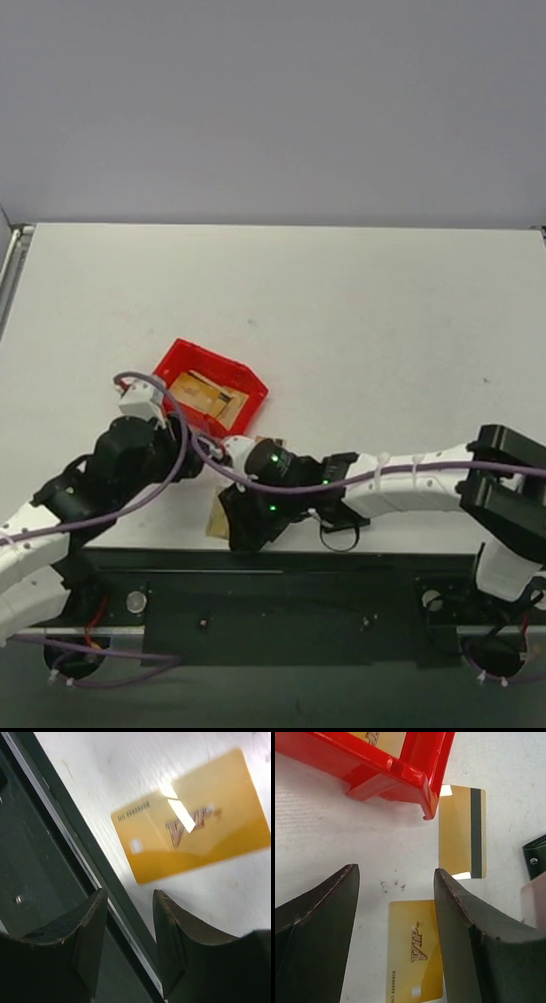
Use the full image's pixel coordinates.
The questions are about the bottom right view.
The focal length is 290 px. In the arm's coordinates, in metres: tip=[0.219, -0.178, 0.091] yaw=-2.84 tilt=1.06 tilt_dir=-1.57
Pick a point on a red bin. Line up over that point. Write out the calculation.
Red bin: at (319, 735)
Going straight down, the gripper lands at: (352, 871)
Gap right in the picture: about -0.042 m
Gap up in the picture: about 0.063 m
Picture right, in the arm's axes = (cos(yaw), sin(yaw)) = (cos(-2.84), sin(-2.84)) = (-0.955, -0.297)
Picture up, in the arm's axes = (-sin(yaw), cos(yaw)) = (0.297, -0.955)
Move = gap right * picture right + gap up * picture up = -0.042 * (-0.955, -0.297) + 0.063 * (0.297, -0.955) = (0.059, -0.048) m
Target = tip + move = (0.219, -0.178) + (0.059, -0.048) = (0.278, -0.226) m
Length of the move = sqrt(0.059^2 + (-0.048)^2) = 0.076 m
Already lined up (within 0.02 m)? 0.076 >= 0.02, so no
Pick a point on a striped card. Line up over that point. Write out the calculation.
Striped card: at (457, 833)
Going straight down, the gripper lands at: (352, 871)
Gap right in the picture: about 0.098 m
Gap up in the picture: about 0.035 m
Picture right, in the arm's axes = (cos(yaw), sin(yaw)) = (cos(-2.84), sin(-2.84)) = (-0.955, -0.297)
Picture up, in the arm's axes = (-sin(yaw), cos(yaw)) = (0.297, -0.955)
Move = gap right * picture right + gap up * picture up = 0.098 * (-0.955, -0.297) + 0.035 * (0.297, -0.955) = (-0.083, -0.063) m
Target = tip + move = (0.219, -0.178) + (-0.083, -0.063) = (0.136, -0.241) m
Length of the move = sqrt((-0.083)^2 + (-0.063)^2) = 0.104 m
Already lined up (within 0.02 m)? 0.104 >= 0.02, so no
